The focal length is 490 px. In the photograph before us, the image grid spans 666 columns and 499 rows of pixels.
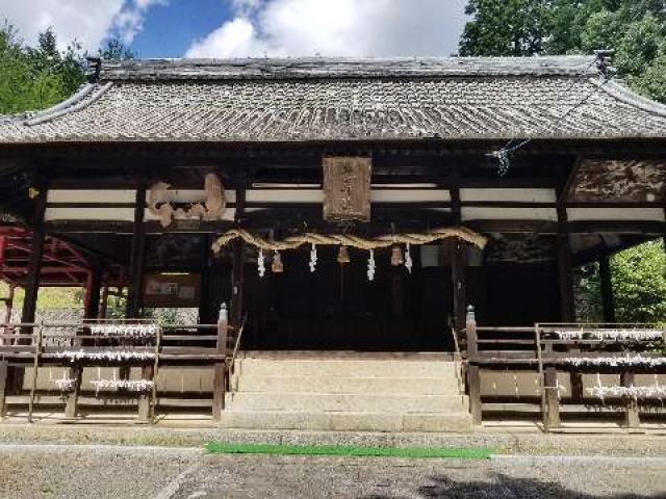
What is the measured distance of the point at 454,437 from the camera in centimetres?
782

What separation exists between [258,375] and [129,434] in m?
2.53

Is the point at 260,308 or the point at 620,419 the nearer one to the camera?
the point at 620,419

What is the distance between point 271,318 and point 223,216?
12.4 ft

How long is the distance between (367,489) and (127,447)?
3.98 meters

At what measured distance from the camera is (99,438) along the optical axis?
7852mm

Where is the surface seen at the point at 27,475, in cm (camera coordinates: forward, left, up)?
(605, 375, -278)

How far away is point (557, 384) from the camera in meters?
9.02

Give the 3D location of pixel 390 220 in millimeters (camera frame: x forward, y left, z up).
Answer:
(10656, -1250, 619)

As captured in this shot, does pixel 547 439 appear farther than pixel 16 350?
No

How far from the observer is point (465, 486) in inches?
225

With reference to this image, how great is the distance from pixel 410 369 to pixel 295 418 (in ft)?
8.47

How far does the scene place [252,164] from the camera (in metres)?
10.6

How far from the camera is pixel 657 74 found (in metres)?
27.8

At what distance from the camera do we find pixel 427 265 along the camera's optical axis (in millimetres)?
13555

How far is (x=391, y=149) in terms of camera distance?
9.63m

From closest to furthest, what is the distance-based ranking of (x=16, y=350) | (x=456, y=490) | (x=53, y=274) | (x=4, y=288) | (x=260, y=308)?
(x=456, y=490) → (x=16, y=350) → (x=260, y=308) → (x=53, y=274) → (x=4, y=288)

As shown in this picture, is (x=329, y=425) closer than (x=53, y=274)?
Yes

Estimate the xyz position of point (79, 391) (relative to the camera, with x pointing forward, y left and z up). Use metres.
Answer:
(9.09, 4.67, -2.62)

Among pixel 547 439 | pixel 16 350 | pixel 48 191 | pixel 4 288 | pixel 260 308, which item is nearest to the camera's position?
pixel 547 439

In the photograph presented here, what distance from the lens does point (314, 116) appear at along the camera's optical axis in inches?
472

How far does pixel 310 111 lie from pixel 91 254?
310 inches

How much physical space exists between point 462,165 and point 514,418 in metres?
5.24
